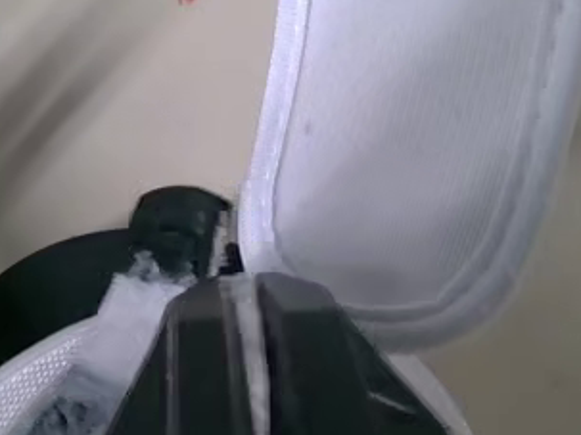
Input: Distance of the spot at pixel (196,20) from the lens? Report lengths in m. Round it. Just the number.
Output: 0.21
Input: What depth does the camera see the spot at pixel (319,365) at? Report lengths in m. Round it. Just the number.
Output: 0.07
Input: Which is closer to where the photo was taken from, the spot at pixel (179,163) or the spot at pixel (388,397)?
Output: spot at pixel (388,397)
Input: what depth is the spot at pixel (77,102) at
Report lengths in m. Round it. Just the number.
Output: 0.21
